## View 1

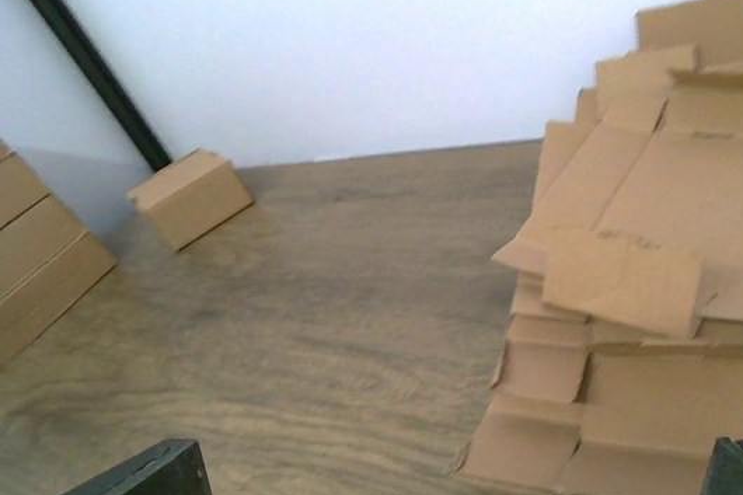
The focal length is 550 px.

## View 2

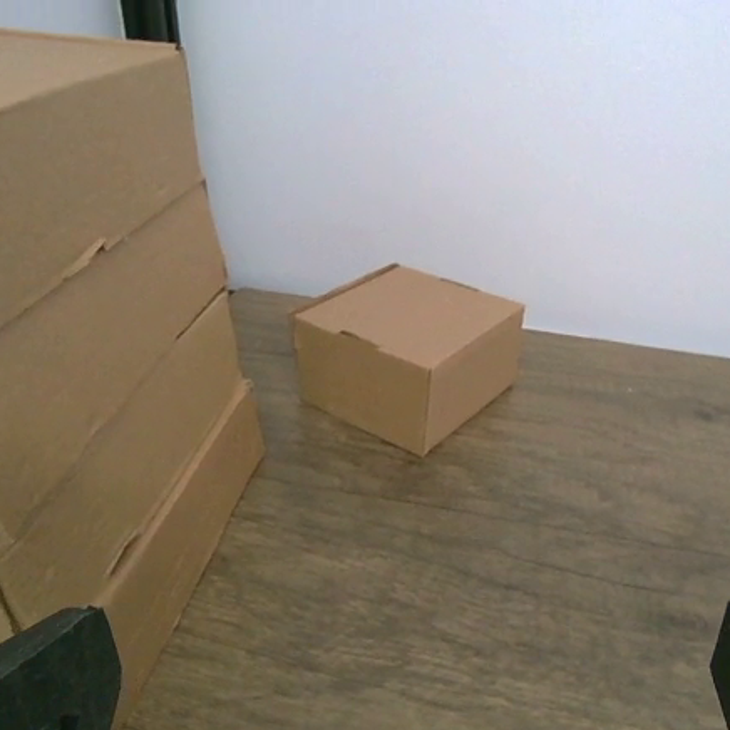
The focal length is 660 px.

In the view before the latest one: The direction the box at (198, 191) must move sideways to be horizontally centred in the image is right.
